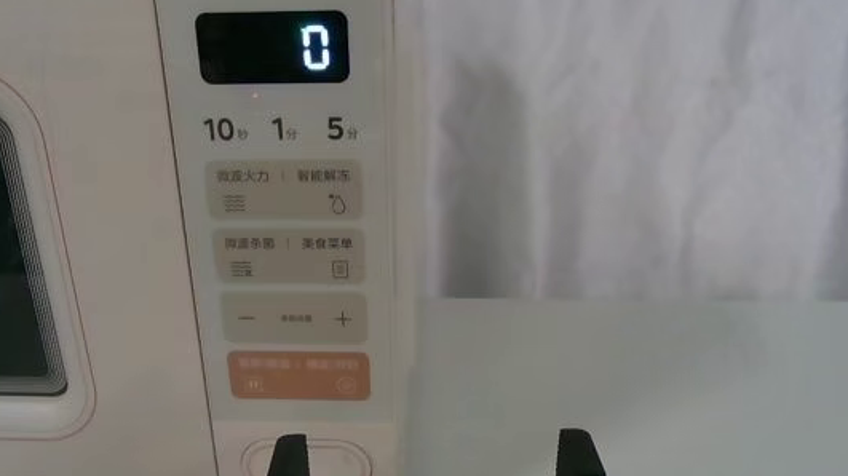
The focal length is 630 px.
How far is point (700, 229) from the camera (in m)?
0.59
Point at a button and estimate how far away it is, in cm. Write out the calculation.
Location: (267, 318)
Opposite edges: (222, 318), (366, 318)
Size in pixels = 366 − 222 = 144 px
Physical size ≈ 5.8 cm
Distance from the camera = focal length × physical size ÷ size in pixels = 630 × 5.8 ÷ 144 = 25.4 cm
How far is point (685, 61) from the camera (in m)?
0.54
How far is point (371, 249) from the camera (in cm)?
24.2
